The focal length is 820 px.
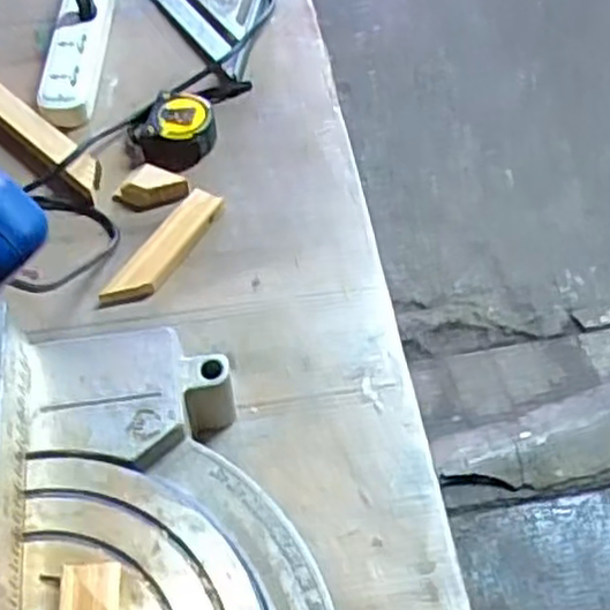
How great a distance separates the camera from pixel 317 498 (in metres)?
0.620

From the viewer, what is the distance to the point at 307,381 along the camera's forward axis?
0.677 m

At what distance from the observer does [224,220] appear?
29.50 inches

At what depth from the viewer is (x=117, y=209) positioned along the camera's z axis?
76.7 cm

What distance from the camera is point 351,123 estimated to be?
1895 mm

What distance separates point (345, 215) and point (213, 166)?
0.136 m

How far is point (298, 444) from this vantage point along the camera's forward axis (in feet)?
2.117

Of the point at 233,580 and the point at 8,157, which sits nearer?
the point at 233,580

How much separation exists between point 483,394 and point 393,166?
0.590 m

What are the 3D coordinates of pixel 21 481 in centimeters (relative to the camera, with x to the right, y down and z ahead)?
(-18.3, 11.4, 52.9)

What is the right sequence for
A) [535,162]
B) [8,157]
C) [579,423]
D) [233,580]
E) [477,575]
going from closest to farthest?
1. [233,580]
2. [8,157]
3. [477,575]
4. [579,423]
5. [535,162]

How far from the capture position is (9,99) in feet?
2.745

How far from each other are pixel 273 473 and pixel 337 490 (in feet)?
0.162

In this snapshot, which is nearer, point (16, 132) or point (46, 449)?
point (46, 449)

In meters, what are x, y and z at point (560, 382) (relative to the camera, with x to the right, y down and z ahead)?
(0.470, 0.141, 1.538)

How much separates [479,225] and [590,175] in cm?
31.8

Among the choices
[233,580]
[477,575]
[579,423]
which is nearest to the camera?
[233,580]

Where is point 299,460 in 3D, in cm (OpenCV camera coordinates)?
(-0.5, 12.0, 63.8)

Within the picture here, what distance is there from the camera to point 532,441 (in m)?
1.443

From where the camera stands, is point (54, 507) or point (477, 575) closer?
point (54, 507)

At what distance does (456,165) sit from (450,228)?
7.92 inches

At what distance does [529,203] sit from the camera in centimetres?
183.1

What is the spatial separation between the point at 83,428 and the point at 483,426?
102.8 centimetres
